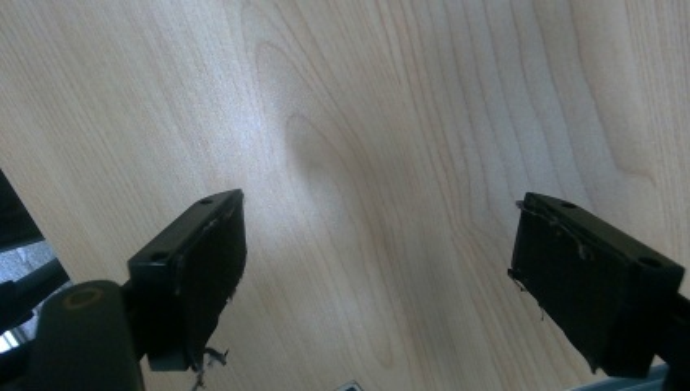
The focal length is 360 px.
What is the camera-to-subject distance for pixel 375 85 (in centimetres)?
14.0

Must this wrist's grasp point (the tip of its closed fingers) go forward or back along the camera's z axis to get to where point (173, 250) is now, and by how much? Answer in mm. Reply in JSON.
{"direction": "back", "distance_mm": 46}

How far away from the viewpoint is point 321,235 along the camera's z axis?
0.156 m

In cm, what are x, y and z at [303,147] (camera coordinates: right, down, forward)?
(-1.7, -2.0, 14.7)

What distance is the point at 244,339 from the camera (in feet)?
0.558

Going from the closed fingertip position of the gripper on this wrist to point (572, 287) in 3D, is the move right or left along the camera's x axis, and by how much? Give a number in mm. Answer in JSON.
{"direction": "right", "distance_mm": 42}

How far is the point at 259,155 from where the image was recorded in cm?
14.8

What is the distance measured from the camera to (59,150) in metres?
0.149

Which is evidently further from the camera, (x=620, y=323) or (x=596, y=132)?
(x=596, y=132)

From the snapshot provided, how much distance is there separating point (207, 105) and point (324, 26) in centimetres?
5.6

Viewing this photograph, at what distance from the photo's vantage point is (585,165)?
14.6 centimetres

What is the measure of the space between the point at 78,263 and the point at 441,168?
0.169 metres

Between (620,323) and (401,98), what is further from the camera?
(401,98)

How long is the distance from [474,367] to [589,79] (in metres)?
0.138

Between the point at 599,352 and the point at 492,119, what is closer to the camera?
the point at 599,352

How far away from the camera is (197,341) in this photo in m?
0.071

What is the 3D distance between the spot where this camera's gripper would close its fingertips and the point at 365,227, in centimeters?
4.3

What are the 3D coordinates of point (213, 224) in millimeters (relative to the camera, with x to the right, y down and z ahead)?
(-30, 7, 80)

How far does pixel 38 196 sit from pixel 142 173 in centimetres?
4.9

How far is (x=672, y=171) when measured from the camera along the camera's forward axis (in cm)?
14.6

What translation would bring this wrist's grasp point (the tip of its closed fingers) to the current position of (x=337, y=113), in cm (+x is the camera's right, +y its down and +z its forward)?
(-1.2, -4.0, 3.1)

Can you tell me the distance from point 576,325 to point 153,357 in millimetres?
88

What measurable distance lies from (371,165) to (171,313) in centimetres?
10.0

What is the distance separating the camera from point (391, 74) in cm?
13.9

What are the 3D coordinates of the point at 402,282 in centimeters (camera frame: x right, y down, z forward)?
(2.7, 4.0, 16.1)
